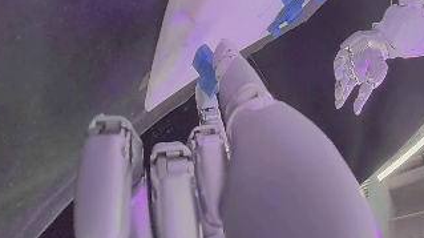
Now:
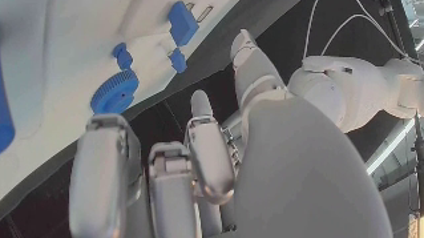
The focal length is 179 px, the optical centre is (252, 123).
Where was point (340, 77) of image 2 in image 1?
[421, 12]
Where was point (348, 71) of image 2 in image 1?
out of view
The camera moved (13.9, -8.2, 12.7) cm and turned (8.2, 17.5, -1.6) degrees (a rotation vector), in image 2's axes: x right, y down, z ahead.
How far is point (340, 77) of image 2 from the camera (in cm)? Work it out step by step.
Same point in image 1: (421, 12)
Lens distortion: too large to triangulate
Depth by eye ≈ 24.7 cm
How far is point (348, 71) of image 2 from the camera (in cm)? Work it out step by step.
Same point in image 1: out of view, so can't triangulate
Depth by eye ≈ 24.9 cm
